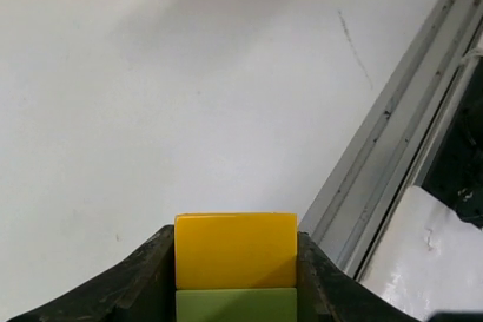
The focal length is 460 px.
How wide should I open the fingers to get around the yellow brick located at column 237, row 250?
0.8 inches

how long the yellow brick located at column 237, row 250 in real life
1.2 inches

